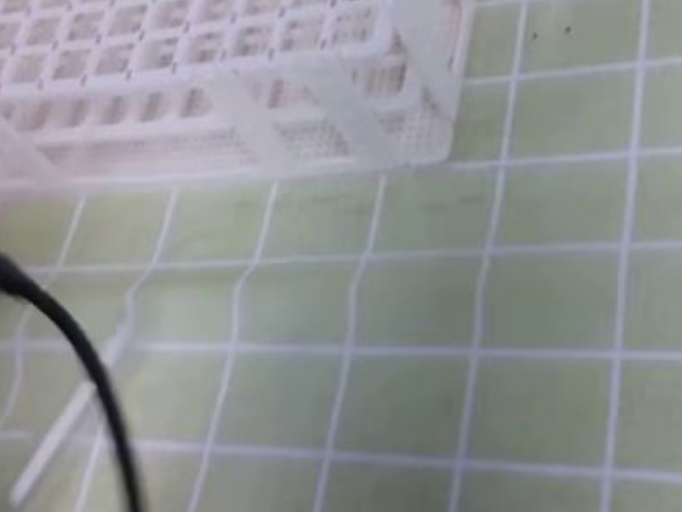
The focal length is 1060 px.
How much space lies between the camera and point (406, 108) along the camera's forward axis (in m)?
0.374

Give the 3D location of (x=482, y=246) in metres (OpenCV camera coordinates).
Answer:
(0.050, -0.003, 0.372)

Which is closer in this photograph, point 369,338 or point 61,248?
point 369,338

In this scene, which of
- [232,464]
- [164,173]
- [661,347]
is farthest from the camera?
[164,173]

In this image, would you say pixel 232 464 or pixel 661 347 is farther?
pixel 232 464

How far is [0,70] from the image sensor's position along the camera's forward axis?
1.373ft

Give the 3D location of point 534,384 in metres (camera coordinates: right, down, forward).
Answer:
(0.063, 0.041, 0.337)

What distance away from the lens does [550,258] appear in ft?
1.177

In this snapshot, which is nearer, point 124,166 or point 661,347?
point 661,347

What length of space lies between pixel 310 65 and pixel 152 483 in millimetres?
157

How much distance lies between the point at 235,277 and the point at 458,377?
104mm

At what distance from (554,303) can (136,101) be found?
18.2cm

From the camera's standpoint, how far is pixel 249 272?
0.408 m

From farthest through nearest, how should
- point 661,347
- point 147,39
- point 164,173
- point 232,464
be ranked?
point 164,173 → point 147,39 → point 232,464 → point 661,347

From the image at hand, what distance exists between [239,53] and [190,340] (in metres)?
0.109

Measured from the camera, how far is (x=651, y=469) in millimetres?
309

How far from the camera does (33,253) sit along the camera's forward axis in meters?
0.459

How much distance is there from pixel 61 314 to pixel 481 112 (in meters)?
0.183

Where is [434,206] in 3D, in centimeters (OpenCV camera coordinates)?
(3.4, -1.8, 38.9)

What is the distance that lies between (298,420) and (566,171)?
0.129 meters

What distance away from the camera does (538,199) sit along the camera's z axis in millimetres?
373

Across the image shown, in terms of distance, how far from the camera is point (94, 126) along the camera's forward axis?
426mm

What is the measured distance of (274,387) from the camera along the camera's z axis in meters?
0.376
